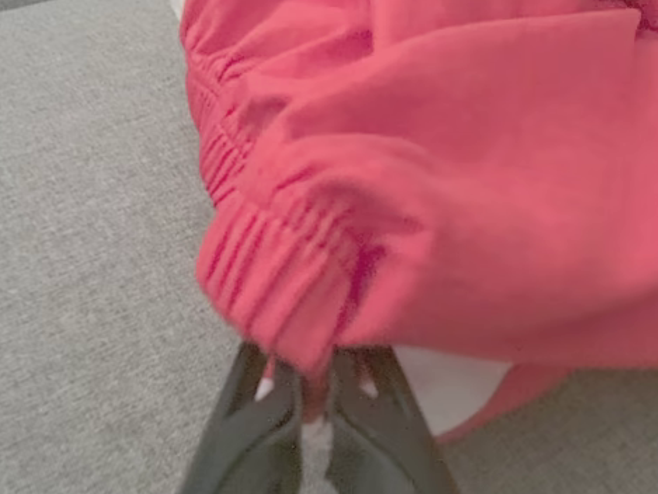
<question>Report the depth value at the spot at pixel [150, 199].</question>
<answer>19.5 cm</answer>
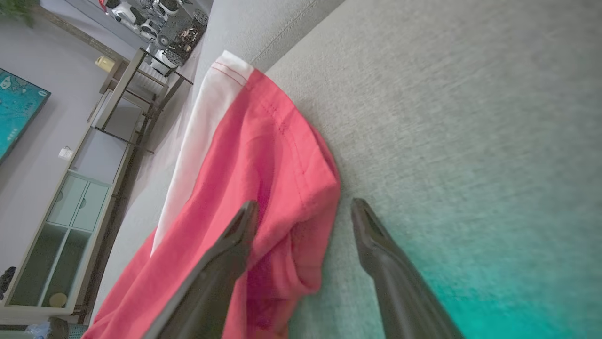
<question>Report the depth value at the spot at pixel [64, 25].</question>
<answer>232.8 cm</answer>
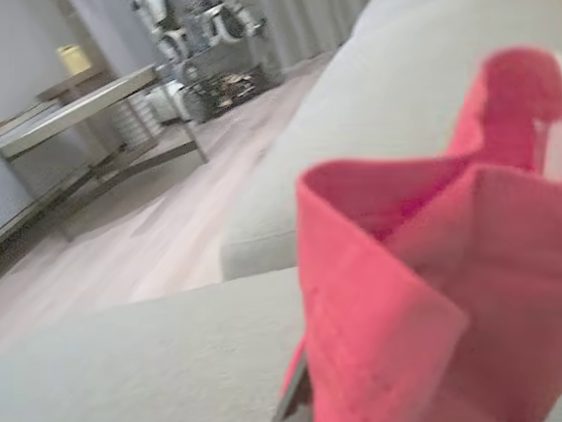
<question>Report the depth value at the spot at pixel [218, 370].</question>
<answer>31.5 cm</answer>
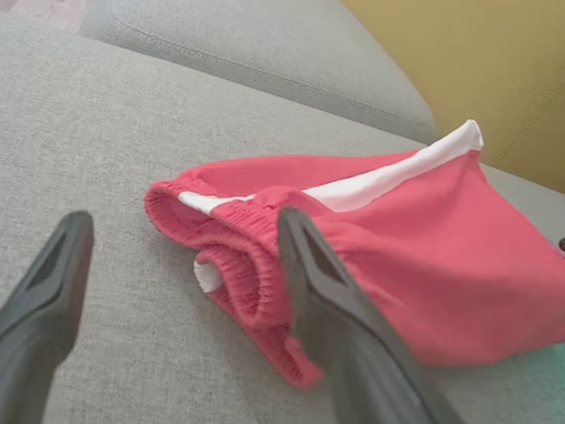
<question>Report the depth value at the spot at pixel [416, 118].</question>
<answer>75.5 cm</answer>
